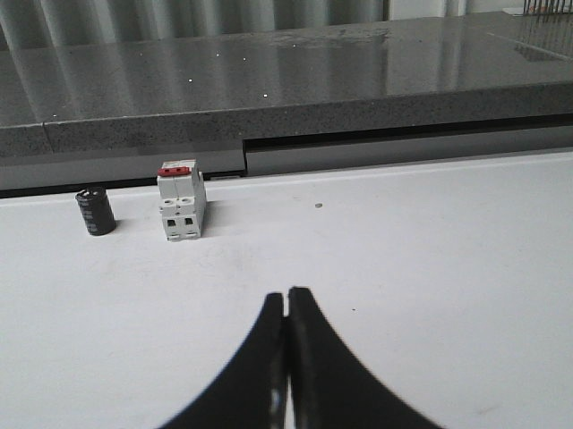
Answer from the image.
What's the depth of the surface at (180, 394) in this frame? about 29.7 centimeters
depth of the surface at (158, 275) about 41.4 centimeters
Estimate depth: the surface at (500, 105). about 54.0 centimeters
